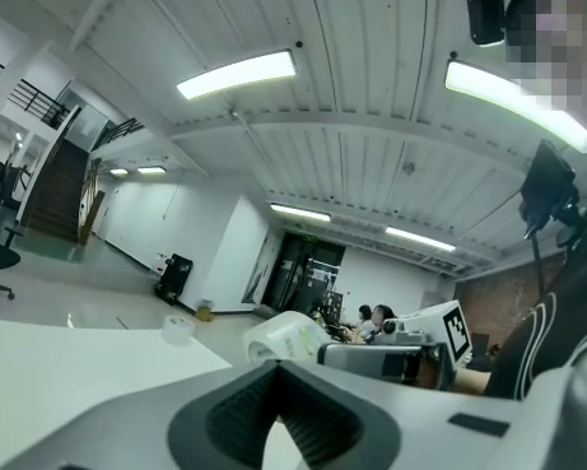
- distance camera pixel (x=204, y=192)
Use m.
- 3.312 meters
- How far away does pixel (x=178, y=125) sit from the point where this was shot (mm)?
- 2400 millimeters
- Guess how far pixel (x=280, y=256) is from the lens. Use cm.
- 429.3 centimeters
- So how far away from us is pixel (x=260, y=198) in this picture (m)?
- 3.649 meters
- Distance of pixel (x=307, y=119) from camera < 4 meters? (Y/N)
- Y
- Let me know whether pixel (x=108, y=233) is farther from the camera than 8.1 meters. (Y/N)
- N
